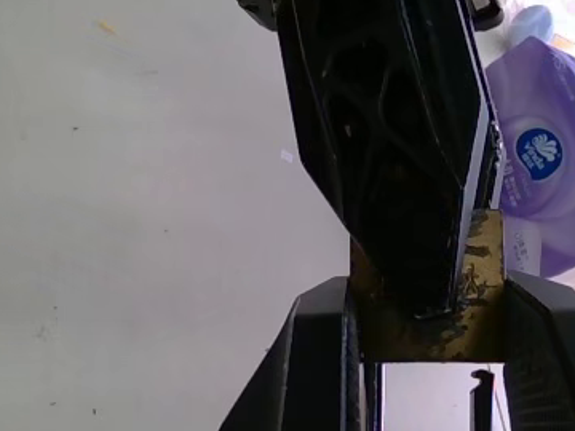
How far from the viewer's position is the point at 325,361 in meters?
0.074

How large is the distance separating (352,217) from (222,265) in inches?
5.13

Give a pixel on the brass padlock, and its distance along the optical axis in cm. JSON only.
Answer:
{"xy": [432, 324], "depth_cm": 9.1}

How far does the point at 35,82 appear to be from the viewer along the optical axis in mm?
201

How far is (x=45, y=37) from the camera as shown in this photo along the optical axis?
208 millimetres

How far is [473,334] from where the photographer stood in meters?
0.091

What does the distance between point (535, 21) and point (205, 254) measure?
0.266 m

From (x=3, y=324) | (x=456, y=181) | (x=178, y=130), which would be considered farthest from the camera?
(x=178, y=130)

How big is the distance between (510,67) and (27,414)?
257 millimetres

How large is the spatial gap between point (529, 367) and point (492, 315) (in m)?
0.013

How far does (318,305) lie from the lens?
0.284 feet

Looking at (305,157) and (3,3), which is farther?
(3,3)

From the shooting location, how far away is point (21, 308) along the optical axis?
0.174m

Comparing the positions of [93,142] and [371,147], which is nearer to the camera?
[371,147]

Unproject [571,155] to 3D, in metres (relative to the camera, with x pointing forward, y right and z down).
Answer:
(0.276, 0.126, -0.027)

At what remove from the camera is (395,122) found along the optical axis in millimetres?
86

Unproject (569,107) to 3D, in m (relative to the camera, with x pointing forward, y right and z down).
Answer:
(0.280, 0.127, -0.049)

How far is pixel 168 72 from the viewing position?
0.235 metres
